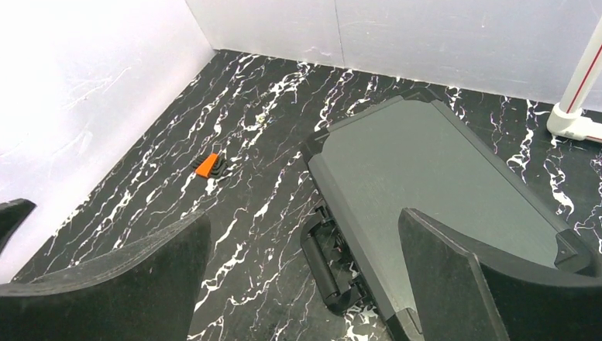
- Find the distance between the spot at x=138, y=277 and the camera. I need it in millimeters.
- Roughly 87 mm.
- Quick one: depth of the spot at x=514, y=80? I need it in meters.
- Roughly 0.541 m.
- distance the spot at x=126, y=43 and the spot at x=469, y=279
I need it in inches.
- Roughly 32.2 in.
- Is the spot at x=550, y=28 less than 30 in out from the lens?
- Yes.
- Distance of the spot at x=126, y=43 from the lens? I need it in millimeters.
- Roughly 722 mm.
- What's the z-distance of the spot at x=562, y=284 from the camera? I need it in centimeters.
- Roughly 5.9 cm.
